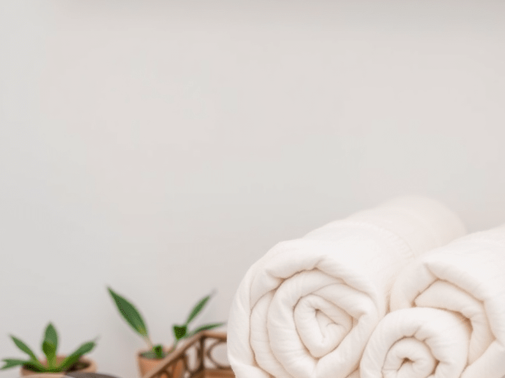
Distance from camera to the small potted plant located at x=143, y=331 minus distance to the ivory rolled towel located at x=326, y=302: what is it?

0.29 meters

what is distance of the spot at x=59, y=304 to the camera

1.42 meters

The small potted plant located at x=143, y=331 and the ivory rolled towel located at x=326, y=302: distance?

0.33 meters

What's the range from the camera to the spot at x=65, y=16?

1.34 meters

Can you tell if the spot at x=164, y=291 is more than 0.8 meters away from the camera? Return a boolean.

true

Estimate how far from the lens the spot at x=495, y=79 is.

1.28 meters

